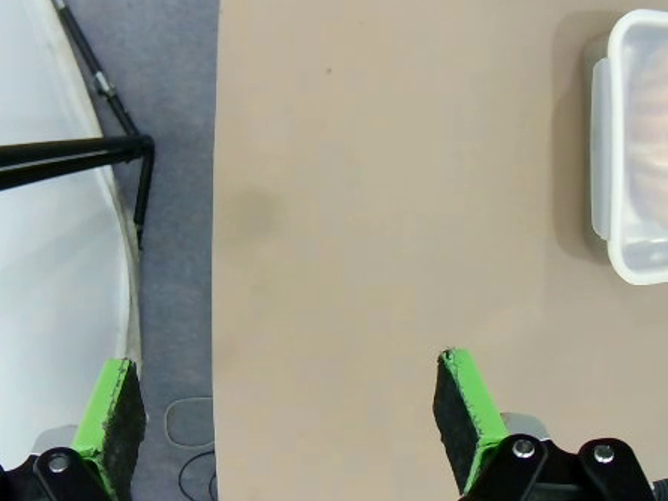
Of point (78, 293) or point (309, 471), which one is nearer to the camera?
point (309, 471)

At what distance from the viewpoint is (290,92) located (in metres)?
0.36

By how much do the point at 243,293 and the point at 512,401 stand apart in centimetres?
24.0

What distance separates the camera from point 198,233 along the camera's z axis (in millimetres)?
1236

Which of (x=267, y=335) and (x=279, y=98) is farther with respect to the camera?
(x=267, y=335)

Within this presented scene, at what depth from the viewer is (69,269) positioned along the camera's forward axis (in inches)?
37.74

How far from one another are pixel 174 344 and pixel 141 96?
0.60 meters

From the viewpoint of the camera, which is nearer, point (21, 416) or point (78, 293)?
point (21, 416)

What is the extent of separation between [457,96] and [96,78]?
3.345 feet

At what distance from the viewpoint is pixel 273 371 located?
407 millimetres

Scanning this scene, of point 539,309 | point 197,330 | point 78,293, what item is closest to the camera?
point 539,309

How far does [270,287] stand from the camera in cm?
39.0

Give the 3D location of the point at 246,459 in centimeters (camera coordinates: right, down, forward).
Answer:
(-7.1, 17.5, 42.7)

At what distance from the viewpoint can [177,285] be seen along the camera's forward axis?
4.157 ft

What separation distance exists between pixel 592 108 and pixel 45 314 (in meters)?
0.87

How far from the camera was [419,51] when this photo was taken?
355 millimetres

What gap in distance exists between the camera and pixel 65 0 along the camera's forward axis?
3.476 feet

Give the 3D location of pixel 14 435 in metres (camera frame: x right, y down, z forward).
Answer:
(-0.480, 0.288, 0.694)

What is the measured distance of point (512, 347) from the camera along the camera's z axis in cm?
41.8

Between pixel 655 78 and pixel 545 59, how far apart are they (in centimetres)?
9.4

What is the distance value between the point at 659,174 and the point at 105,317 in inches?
40.42

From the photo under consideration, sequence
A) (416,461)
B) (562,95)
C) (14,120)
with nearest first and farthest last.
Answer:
(562,95)
(416,461)
(14,120)

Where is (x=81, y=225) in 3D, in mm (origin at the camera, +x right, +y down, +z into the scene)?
(-517, -47, 1037)
